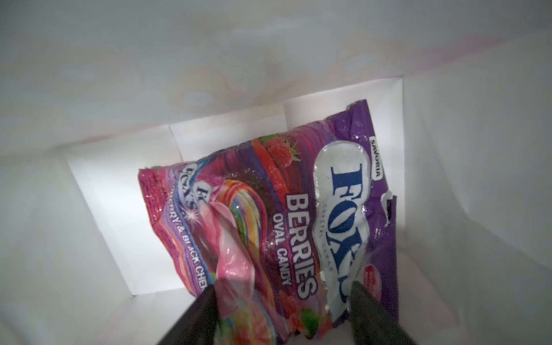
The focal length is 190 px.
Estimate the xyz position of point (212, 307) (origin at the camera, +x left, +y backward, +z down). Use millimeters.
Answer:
(30, -84, 51)

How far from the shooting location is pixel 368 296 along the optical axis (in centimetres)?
7.9

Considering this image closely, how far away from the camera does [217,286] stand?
0.087 metres

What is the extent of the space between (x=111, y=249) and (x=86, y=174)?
5.8 centimetres

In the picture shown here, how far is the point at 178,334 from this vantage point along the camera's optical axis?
0.064m

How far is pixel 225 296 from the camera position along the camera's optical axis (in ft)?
0.283

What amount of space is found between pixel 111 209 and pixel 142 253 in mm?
40

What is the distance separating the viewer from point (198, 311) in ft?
0.244

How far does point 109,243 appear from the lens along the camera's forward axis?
15.5cm

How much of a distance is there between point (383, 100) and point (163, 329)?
0.205 m

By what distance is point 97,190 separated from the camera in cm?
15.0

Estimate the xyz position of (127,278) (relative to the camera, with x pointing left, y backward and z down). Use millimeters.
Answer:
(124, -156, 73)

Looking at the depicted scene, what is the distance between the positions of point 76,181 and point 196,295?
12.6 centimetres

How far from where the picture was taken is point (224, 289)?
0.086 meters

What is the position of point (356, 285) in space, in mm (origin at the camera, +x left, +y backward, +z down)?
(-34, -88, 44)

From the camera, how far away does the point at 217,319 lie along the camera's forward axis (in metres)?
0.088
